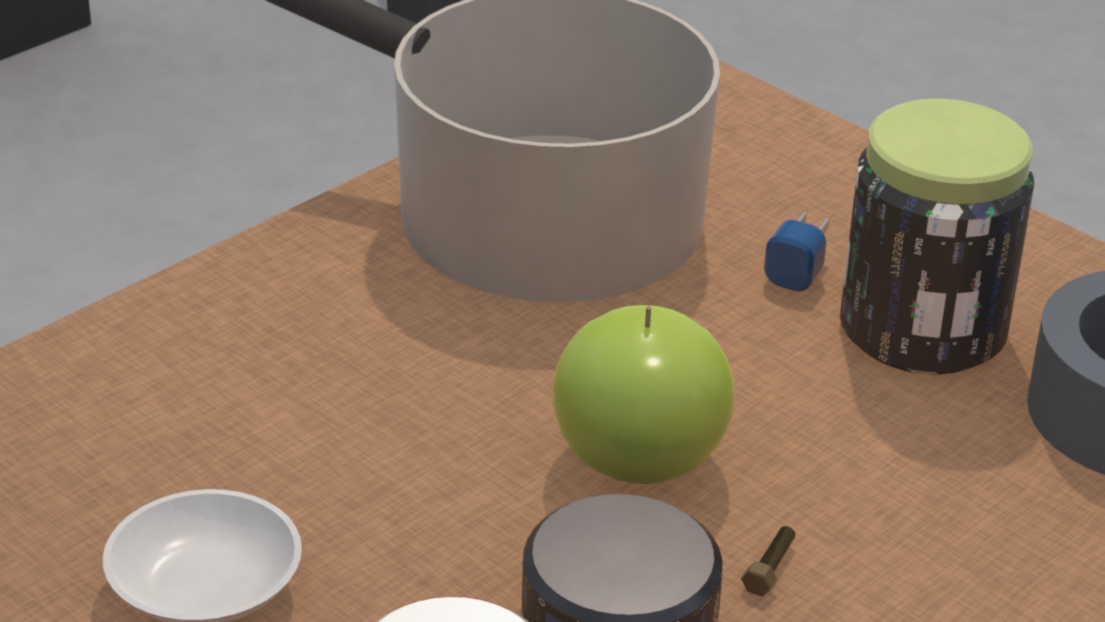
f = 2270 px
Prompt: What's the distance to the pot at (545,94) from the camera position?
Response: About 129.0cm.

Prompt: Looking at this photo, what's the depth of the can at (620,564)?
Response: About 95.7cm.

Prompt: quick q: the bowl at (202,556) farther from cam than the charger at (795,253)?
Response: No.

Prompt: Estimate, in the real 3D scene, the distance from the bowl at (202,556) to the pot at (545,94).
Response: About 39.9cm.

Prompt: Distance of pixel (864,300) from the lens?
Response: About 112.3cm.

